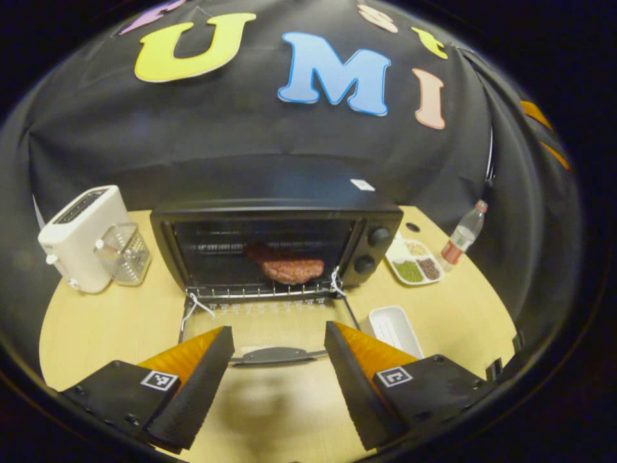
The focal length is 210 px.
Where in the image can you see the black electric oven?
(276, 241)

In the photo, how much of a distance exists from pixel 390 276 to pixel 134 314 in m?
0.527

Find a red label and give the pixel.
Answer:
[452, 253]

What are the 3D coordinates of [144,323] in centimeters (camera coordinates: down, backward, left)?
(18.3, -23.4, 27.1)

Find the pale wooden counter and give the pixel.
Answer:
(106, 328)

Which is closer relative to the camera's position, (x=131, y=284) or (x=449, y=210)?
(x=131, y=284)

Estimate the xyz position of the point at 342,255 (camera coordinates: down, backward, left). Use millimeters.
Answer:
(42, -318, -54)

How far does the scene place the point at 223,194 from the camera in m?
0.241

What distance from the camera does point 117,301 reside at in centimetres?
24.8

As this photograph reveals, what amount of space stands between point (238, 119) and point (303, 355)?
586 mm

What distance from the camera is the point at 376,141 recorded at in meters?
0.577

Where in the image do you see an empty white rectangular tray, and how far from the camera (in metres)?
(392,328), 0.306 metres

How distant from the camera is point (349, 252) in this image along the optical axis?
1.042 ft

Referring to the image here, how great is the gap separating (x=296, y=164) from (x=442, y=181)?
0.735m

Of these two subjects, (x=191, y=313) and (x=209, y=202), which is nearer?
(x=209, y=202)

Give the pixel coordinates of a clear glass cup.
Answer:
(122, 254)

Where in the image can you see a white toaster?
[80, 238]

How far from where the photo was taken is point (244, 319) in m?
0.288

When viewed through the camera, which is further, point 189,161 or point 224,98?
point 189,161

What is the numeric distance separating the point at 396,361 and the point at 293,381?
21.7cm

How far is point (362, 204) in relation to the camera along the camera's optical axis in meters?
0.271

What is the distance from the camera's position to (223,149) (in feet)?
1.554

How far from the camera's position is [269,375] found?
217mm
